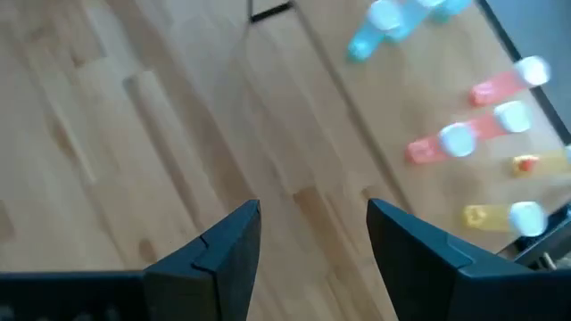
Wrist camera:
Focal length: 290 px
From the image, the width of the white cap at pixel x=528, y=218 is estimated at 3 cm.
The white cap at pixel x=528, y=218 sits 23 cm from the camera.
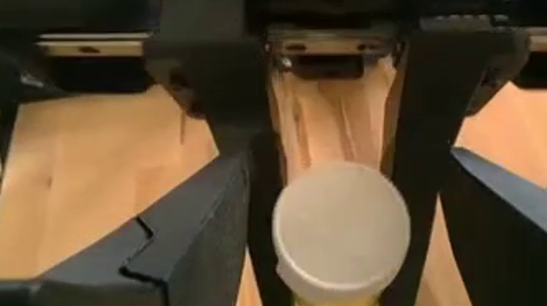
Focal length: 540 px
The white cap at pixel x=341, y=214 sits 11 cm from the camera.
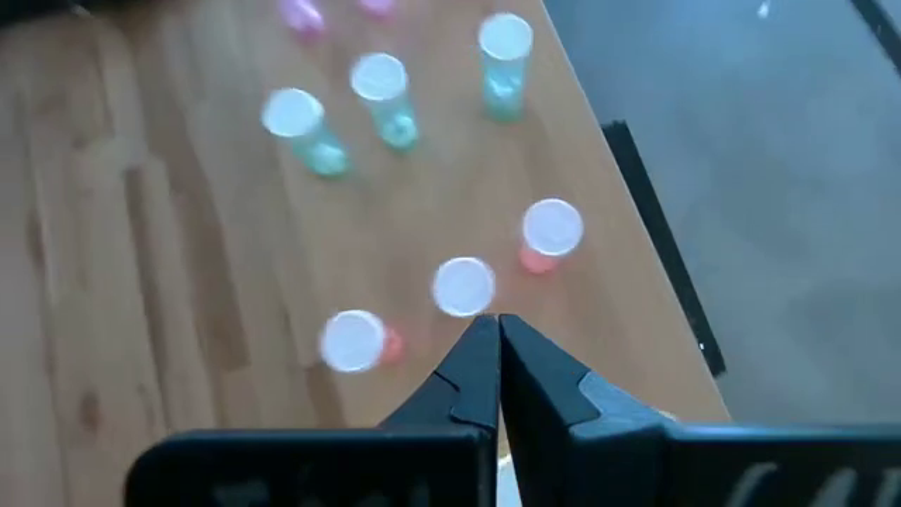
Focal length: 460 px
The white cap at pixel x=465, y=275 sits 20 cm from the camera.
